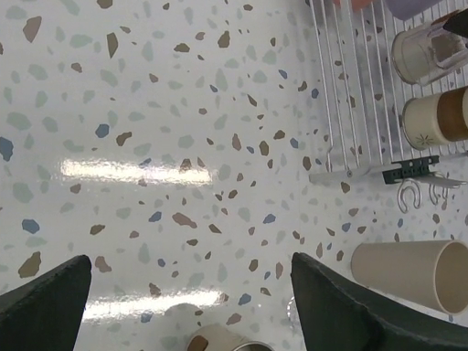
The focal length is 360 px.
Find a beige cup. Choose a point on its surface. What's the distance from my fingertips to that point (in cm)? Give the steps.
Where the fingertips would meet: at (191, 259), depth ~ 14.8 cm
Beige cup: at (431, 274), depth ~ 39.3 cm
Ahead = object depth - fingertip depth = 39.3 - 14.8 = 24.5 cm
Right of the fingertips ~ 25.4 cm
Down from the fingertips ~ 5.8 cm
Straight-line distance = sqrt(ahead**2 + right**2 + down**2) = sqrt(24.5**2 + 25.4**2 + 5.8**2) = 35.8 cm
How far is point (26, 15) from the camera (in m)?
0.330
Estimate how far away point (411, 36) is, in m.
0.476
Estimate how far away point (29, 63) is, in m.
0.330
